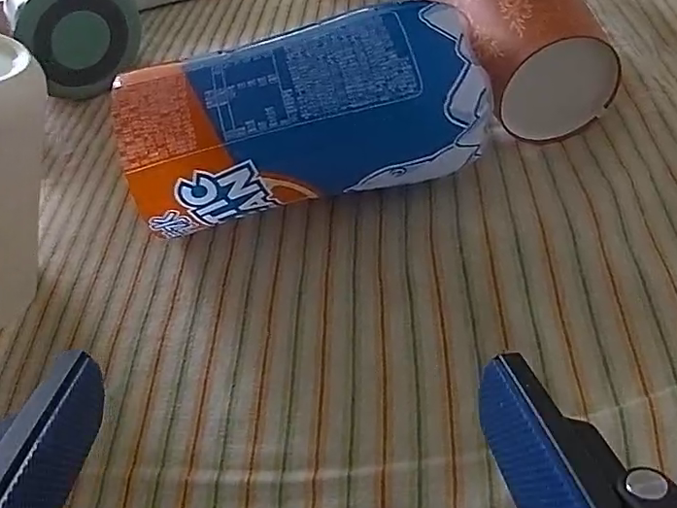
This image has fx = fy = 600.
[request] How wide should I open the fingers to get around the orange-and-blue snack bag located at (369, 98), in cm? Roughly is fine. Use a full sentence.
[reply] The real-world width of the orange-and-blue snack bag located at (369, 98) is close to 6 centimetres.
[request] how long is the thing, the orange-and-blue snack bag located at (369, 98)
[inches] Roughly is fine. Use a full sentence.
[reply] The span of the orange-and-blue snack bag located at (369, 98) along its longest direction is 5 inches.
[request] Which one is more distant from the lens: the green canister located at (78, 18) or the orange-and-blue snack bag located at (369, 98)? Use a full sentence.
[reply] For the green canister located at (78, 18) versus the orange-and-blue snack bag located at (369, 98), the deeper object is the green canister.
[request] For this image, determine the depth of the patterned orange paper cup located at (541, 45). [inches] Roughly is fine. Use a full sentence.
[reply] The patterned orange paper cup located at (541, 45) appears at a camera distance of 7 inches.
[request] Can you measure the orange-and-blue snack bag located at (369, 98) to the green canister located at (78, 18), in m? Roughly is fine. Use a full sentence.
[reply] A straight line from the orange-and-blue snack bag located at (369, 98) to the green canister located at (78, 18) would be 0.20 metres long.
